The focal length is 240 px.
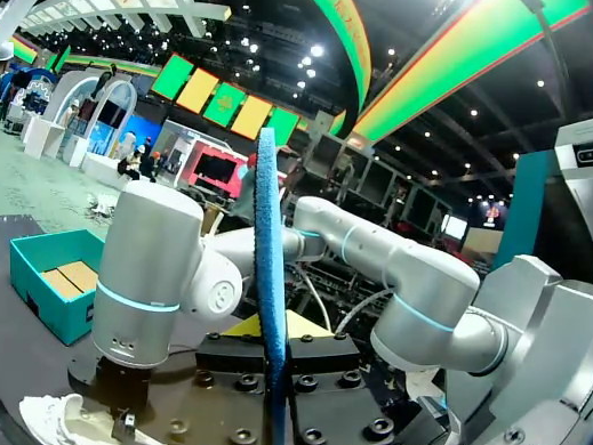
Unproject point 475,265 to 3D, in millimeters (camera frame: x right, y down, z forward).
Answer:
(5177, 1216, 5485)

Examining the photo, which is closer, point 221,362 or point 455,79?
point 221,362

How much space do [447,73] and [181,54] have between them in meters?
7.269

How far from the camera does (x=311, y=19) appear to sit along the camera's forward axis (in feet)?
11.820

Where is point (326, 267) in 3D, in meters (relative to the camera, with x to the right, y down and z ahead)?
(0.303, 0.459, 2.429)

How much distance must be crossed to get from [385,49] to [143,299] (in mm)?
5849

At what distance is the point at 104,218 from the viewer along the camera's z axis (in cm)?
267.1

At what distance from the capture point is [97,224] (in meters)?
2.410

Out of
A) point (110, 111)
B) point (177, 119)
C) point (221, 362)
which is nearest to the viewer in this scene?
point (221, 362)

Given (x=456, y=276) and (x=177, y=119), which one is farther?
(x=177, y=119)

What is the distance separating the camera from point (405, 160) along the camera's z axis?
6.933 meters

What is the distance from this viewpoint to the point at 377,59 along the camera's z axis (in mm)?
4441

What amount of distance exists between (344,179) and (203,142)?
17.794 feet

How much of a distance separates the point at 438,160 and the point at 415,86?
3429 millimetres

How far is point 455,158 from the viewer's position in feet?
20.215

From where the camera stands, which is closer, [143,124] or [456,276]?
[456,276]

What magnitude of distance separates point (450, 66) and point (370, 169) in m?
3.247

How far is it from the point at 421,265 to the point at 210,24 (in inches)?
274.87

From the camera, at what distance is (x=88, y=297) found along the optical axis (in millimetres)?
392

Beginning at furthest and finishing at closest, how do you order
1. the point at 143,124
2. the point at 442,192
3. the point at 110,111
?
the point at 442,192, the point at 143,124, the point at 110,111

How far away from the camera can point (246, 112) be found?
663.2cm

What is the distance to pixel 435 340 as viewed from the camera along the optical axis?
0.269m

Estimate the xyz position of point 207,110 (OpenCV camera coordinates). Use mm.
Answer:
(-2658, -3402, 6384)
